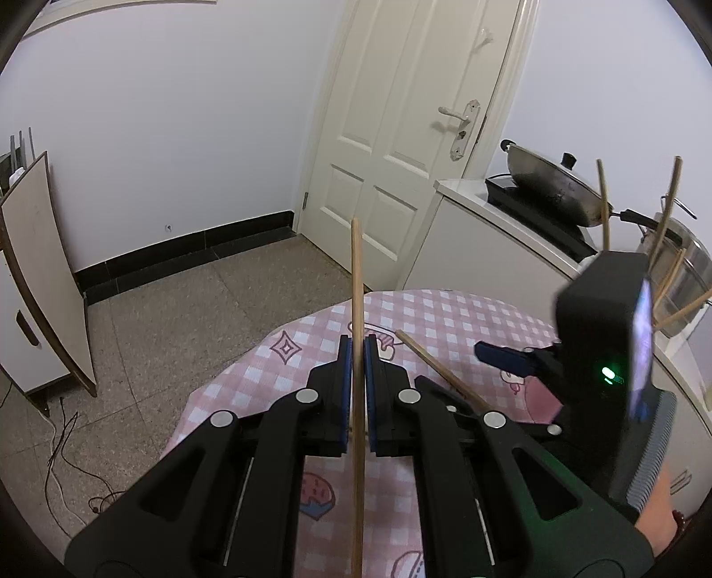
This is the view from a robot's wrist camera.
is the white counter located at x=490, y=231 closer than 900 mm to the camera
Write 1 for yes and 0 for no.
Answer:
1
Say how much deeper the point at x=434, y=150 sits than the lidded wok located at x=548, y=187.
Answer:
approximately 505 mm
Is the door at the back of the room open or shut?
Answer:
The door is shut.
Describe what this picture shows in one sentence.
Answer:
A black gripper holds a thin wooden stick above a pink and white checked tablecloth, with a white counter holding cookware and a pale door in the background.
Camera-to-point at x=240, y=115 range?
Answer:
approximately 1040 mm
